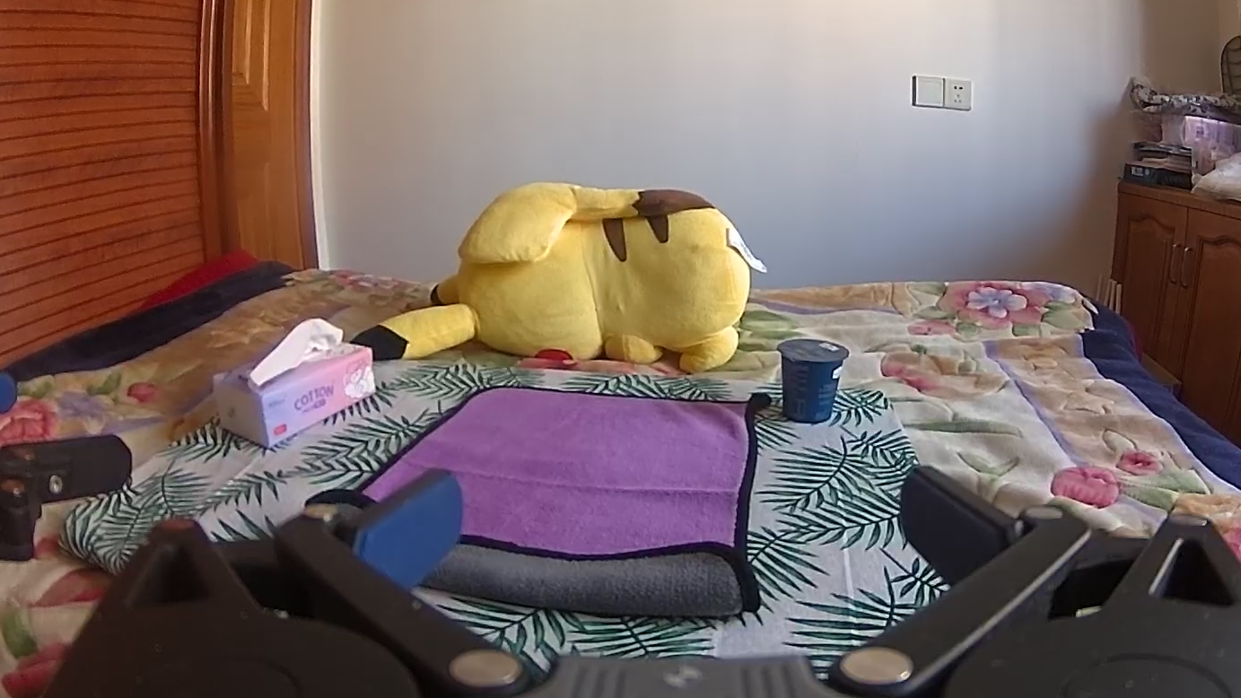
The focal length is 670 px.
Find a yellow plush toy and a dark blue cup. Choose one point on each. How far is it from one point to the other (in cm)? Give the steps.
Yellow plush toy: at (589, 274), depth ~ 82.2 cm
Dark blue cup: at (808, 362), depth ~ 59.9 cm
Gap across the image ~ 25.1 cm
Depth gap = 82.2 - 59.9 = 22.3 cm
Straight-line distance = sqrt(gap across the image**2 + depth gap**2) = sqrt(25.1**2 + 22.3**2) = 33.6 cm
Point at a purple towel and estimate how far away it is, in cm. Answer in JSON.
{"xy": [569, 480], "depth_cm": 49.3}
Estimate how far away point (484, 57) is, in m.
1.76
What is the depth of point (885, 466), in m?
0.53
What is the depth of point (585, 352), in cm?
82.4
